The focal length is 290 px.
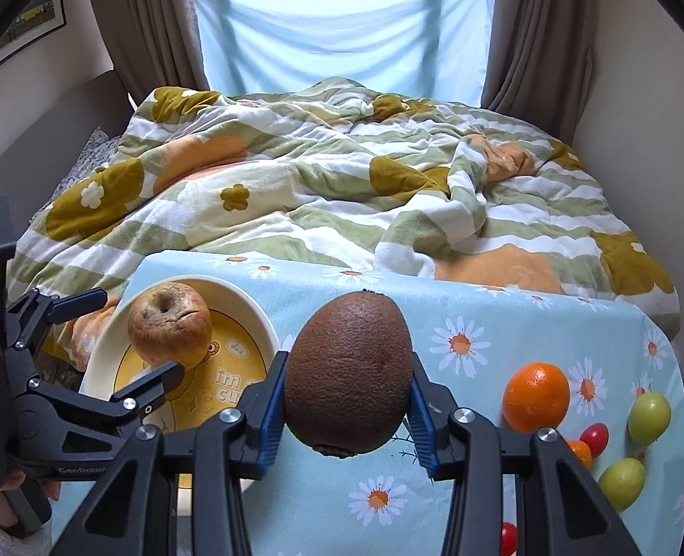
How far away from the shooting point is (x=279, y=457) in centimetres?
18.0

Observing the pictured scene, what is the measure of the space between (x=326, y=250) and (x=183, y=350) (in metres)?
0.331

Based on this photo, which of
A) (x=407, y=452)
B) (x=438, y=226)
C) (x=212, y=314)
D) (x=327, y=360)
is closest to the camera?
(x=327, y=360)

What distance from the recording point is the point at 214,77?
105.9 cm

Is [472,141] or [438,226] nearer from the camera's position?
[438,226]

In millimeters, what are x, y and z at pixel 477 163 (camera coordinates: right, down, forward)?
(318, -272, 596)

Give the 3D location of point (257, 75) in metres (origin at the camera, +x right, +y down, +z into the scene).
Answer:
(-0.406, -0.978, 1.106)

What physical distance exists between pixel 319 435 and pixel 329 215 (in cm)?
50.9

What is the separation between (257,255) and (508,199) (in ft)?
1.977

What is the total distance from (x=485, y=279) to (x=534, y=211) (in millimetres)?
337

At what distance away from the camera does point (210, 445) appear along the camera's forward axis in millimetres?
60

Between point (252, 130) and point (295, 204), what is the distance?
0.925ft

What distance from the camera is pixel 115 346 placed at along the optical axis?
211 mm

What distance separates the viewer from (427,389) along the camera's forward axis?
89 millimetres

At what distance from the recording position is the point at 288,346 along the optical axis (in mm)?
233

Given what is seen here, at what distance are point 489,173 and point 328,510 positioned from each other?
2.448 feet

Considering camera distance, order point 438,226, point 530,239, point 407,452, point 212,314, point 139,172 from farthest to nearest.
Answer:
1. point 139,172
2. point 530,239
3. point 438,226
4. point 212,314
5. point 407,452

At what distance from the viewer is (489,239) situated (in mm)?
535

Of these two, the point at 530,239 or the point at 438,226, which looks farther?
the point at 530,239

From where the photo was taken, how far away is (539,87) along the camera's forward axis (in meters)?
0.837

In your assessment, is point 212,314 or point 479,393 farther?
point 212,314

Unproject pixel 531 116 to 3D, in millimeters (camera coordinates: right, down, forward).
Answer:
(855, -741, 962)

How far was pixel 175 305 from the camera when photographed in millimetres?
188
